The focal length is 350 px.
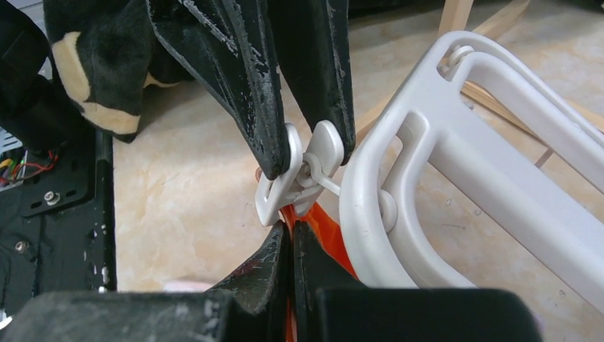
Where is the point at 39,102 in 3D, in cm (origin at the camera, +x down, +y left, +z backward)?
(-6.5, 25.0, -33.0)

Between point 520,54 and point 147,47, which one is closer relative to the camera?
point 147,47

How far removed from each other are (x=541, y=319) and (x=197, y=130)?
0.35 metres

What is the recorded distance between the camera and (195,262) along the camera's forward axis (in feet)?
0.97

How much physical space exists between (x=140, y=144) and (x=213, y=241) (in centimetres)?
15.1

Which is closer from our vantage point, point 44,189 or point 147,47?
point 147,47

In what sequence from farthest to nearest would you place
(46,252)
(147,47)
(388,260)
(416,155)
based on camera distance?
(46,252), (147,47), (416,155), (388,260)

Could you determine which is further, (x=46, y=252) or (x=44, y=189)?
(x=44, y=189)

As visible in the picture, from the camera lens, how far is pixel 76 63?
30.6 cm

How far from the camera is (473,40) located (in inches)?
5.46

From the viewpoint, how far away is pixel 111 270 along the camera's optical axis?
12.03 inches

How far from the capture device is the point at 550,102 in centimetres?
14.7

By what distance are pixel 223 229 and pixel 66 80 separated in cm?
20.1

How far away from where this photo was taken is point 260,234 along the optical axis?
0.30 m

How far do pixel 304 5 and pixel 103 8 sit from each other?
0.26 m

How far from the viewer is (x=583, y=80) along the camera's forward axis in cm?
33.9

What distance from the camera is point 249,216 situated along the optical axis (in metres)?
0.31

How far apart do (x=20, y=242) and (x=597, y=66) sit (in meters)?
0.59

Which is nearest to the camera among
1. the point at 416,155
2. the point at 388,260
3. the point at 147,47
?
the point at 388,260

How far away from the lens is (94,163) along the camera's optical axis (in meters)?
0.37

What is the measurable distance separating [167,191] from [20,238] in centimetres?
14.3

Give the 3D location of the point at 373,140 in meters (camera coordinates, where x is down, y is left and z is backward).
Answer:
(-0.009, -0.020, -0.098)

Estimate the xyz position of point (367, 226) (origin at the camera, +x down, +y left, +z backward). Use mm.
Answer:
(13, -15, -81)
